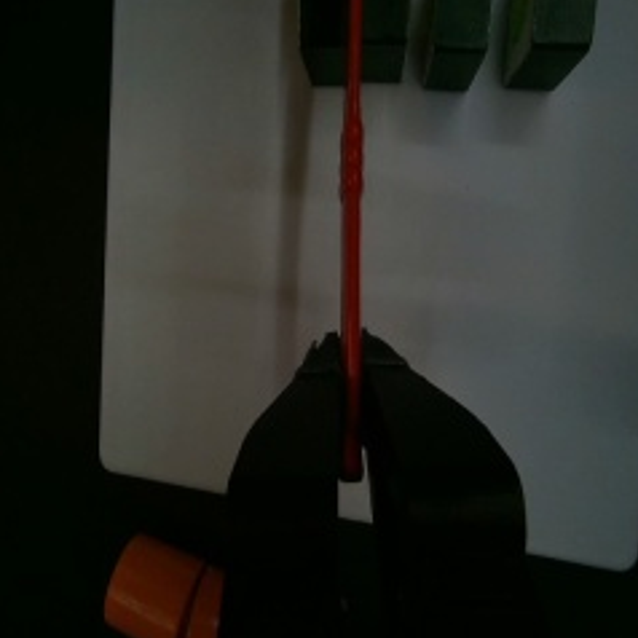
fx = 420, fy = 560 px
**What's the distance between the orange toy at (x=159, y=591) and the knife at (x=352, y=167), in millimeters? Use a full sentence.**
Taking depth into account, the orange toy at (x=159, y=591) and the knife at (x=352, y=167) are 168 millimeters apart.

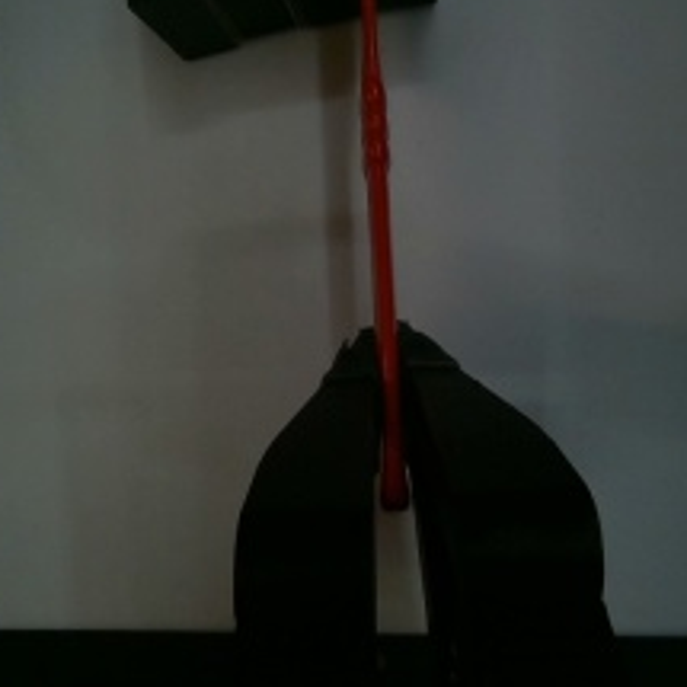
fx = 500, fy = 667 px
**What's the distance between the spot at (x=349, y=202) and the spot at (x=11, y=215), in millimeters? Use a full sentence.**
Taking depth into account, the spot at (x=349, y=202) and the spot at (x=11, y=215) are 124 millimeters apart.

